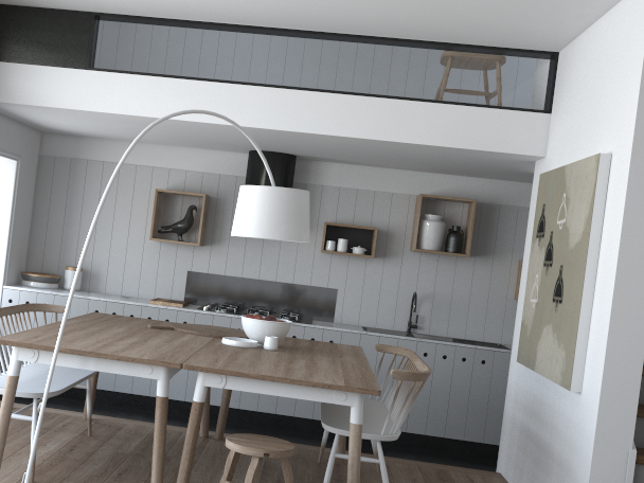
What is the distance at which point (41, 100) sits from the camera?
6445 mm

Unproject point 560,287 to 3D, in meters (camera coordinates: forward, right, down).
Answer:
(5.40, 1.31, 0.26)

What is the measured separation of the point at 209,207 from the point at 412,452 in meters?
2.74

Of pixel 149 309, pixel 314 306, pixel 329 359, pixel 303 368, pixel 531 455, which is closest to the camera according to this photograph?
pixel 303 368

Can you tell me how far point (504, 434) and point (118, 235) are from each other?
3.79 meters

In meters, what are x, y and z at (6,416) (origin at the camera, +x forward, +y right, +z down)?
(4.43, -1.54, 0.86)

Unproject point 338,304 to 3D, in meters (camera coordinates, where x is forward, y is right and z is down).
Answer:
(8.33, 0.14, 0.56)

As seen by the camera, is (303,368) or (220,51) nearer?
(303,368)

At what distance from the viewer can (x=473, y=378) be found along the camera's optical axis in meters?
7.76

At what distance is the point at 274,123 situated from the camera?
21.2 feet

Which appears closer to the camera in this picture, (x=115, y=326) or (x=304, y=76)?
(x=115, y=326)

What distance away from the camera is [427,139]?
6.45 m

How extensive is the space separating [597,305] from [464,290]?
3453 mm

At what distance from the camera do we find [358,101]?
645 centimetres

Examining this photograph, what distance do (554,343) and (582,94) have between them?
1.48m

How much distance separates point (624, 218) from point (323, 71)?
101 inches

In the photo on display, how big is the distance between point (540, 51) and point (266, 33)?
5.99ft

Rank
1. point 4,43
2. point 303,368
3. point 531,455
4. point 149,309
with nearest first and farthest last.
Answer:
point 303,368 < point 531,455 < point 4,43 < point 149,309

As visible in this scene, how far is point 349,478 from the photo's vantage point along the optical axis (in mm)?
4435

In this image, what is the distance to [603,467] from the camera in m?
4.67

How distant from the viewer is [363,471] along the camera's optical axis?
601 centimetres

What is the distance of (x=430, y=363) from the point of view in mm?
7764

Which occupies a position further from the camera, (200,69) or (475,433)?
(475,433)
